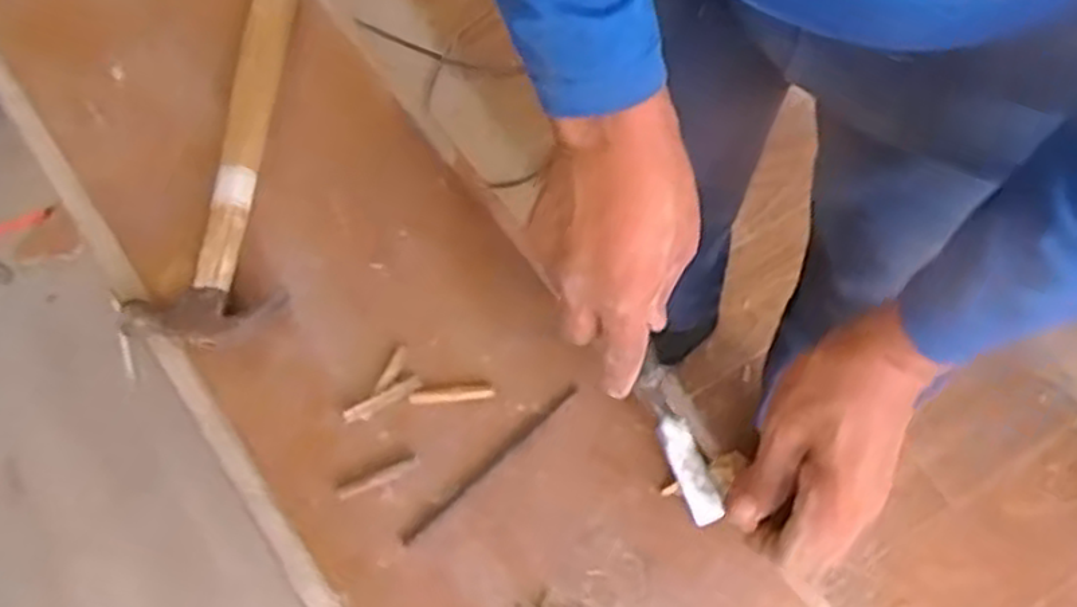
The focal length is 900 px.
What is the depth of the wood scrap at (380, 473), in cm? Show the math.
Opposite edges: (335, 494), (416, 458)
Actual span ≈ 5.3 cm
Span in pixels = √((416 - 335)² + (494 - 458)²) = 89 px
Depth = focal length · actual span / span in pixels = 900 · 5.3 / 89 = 53.6 cm
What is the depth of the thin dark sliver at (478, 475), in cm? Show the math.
Opposite edges: (401, 542), (575, 384)
Actual span ≈ 14.4 cm
Span in pixels = √((575 - 401)² + (542 - 384)²) = 235 px
Depth = focal length · actual span / span in pixels = 900 · 14.4 / 235 = 55.1 cm
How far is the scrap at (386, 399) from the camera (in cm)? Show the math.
Opposite edges: (344, 421), (420, 381)
Actual span ≈ 5.4 cm
Span in pixels = √((420 - 344)² + (421 - 381)²) = 86 px
Depth = focal length · actual span / span in pixels = 900 · 5.4 / 86 = 56.5 cm
